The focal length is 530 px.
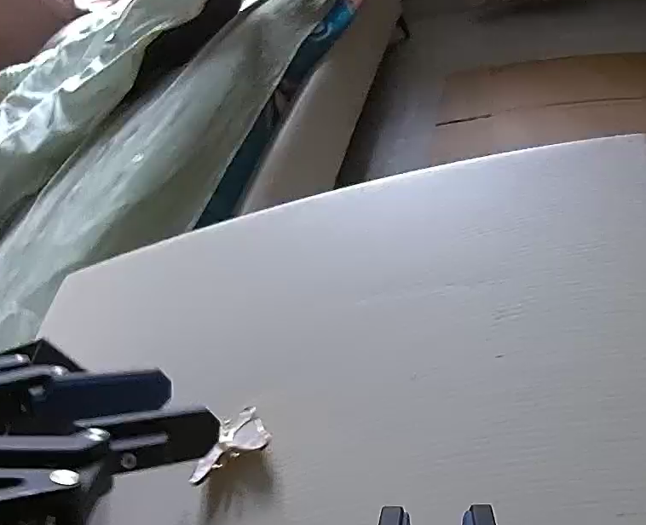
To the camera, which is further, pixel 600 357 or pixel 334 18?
pixel 334 18

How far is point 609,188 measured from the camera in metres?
0.20

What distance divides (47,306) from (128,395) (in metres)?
0.29

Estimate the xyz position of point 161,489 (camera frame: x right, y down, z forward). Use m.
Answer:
(-0.077, 0.097, 0.214)

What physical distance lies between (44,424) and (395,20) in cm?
145.6

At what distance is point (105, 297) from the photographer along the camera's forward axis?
1.167 feet

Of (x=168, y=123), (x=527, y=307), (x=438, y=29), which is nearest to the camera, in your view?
(x=527, y=307)

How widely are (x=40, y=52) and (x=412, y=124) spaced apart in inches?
52.72

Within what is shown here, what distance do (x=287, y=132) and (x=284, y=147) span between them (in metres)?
0.03

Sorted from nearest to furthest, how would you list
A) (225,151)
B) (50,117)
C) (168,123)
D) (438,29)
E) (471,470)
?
1. (471,470)
2. (168,123)
3. (225,151)
4. (50,117)
5. (438,29)

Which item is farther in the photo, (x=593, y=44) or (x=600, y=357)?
(x=593, y=44)

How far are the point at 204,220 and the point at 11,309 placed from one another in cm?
24.9

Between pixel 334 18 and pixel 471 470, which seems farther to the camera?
pixel 334 18

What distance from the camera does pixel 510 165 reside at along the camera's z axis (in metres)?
0.24

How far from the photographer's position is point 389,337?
0.20 metres

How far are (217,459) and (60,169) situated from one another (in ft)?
2.04

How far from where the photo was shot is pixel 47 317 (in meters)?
0.40

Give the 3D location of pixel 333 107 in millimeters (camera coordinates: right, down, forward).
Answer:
(10, -294, 969)

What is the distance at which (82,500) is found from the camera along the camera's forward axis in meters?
0.11

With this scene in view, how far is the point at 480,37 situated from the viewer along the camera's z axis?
1338 mm

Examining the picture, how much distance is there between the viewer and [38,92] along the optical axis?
43.49 inches

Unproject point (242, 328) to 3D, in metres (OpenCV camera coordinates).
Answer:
(-0.039, 0.031, 0.254)

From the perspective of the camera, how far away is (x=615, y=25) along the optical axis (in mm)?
1133
